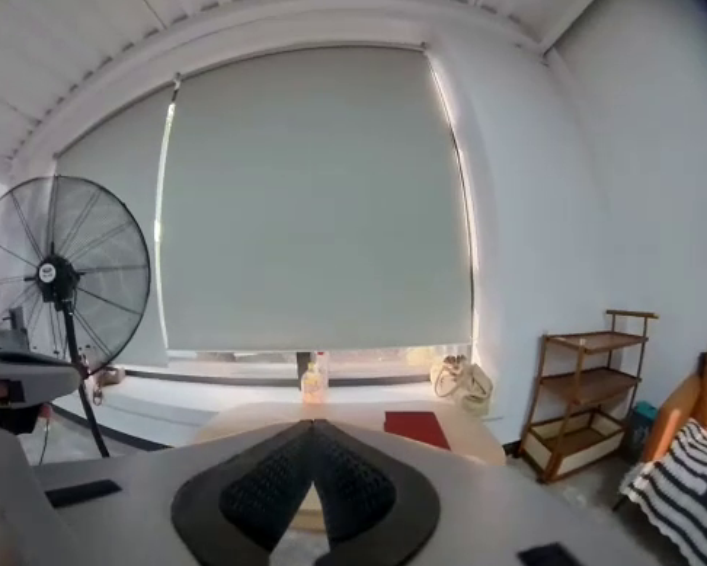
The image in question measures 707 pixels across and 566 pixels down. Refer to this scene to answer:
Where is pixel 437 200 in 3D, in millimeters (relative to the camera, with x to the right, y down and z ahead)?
(452, -444, 1154)

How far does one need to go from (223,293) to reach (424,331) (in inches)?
42.12

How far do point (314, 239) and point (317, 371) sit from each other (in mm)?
652

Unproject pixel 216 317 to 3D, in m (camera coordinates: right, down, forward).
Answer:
(-0.727, 0.176, 1.016)

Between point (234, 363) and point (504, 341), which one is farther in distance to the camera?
point (234, 363)

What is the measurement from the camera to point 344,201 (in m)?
1.102

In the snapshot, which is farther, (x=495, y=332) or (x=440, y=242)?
(x=440, y=242)

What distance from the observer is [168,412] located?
80.0 centimetres

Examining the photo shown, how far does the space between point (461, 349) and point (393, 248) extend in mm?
672

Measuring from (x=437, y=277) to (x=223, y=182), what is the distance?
4.117 ft

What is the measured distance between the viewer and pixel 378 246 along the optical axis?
3.646ft

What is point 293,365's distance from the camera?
1.167 m

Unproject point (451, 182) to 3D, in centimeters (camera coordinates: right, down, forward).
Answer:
(55.1, -55.7, 116.9)

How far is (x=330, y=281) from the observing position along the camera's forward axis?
1.081m

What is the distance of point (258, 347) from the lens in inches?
40.65

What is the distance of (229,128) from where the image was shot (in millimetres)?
1057

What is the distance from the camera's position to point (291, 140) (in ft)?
3.571

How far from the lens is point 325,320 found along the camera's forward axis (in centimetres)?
107.2

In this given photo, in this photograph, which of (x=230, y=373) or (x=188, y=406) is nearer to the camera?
(x=188, y=406)

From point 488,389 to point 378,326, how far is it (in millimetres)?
583

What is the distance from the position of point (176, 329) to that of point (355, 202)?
121.6 cm
